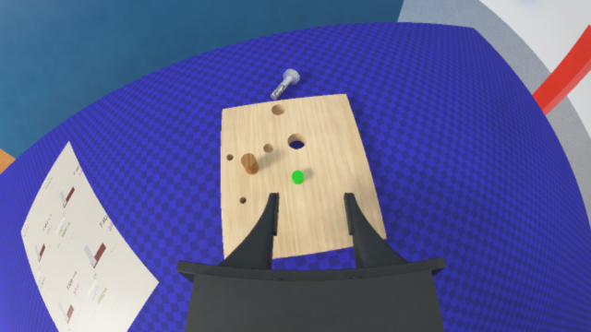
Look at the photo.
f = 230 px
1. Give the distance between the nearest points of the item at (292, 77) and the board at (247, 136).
approximately 0.6 centimeters
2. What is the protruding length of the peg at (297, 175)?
approximately 0.7 centimeters
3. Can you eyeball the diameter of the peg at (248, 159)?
approximately 1.2 centimeters
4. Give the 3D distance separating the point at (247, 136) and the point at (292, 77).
approximately 8.9 centimeters
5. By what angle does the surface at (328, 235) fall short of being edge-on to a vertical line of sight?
approximately 90°
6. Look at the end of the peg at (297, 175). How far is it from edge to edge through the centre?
approximately 1.0 centimeters
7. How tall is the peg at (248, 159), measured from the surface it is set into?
approximately 1.8 centimeters
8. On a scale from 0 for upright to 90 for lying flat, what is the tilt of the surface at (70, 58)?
approximately 0°
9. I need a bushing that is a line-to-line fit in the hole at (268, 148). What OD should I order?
approximately 1.0 centimeters
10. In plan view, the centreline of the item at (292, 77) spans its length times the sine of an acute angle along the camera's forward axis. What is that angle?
approximately 59°
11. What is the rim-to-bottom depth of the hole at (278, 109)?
approximately 1.1 centimeters
